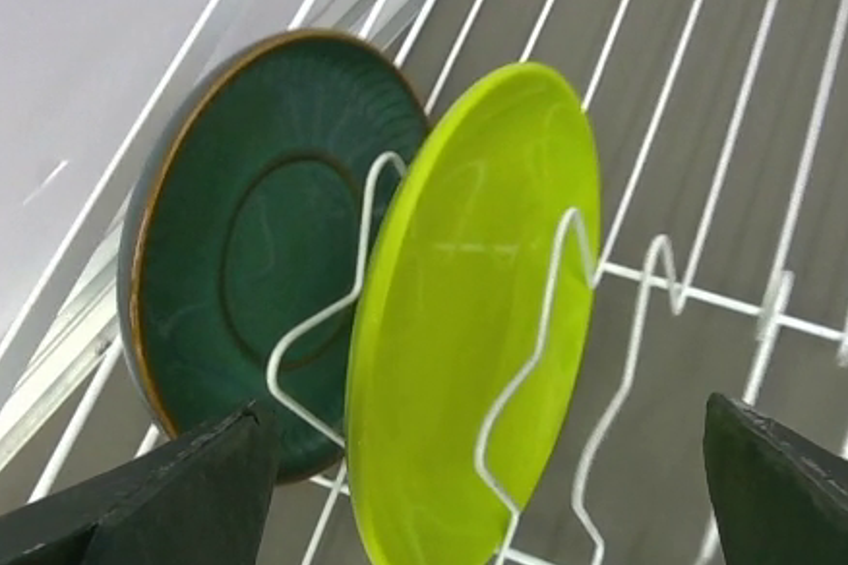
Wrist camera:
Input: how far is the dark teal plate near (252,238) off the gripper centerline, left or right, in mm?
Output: Maybe 66 millimeters to the left.
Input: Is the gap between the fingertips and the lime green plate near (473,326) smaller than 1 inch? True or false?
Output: False
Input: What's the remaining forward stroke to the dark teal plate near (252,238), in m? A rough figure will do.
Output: Approximately 0.07 meters.
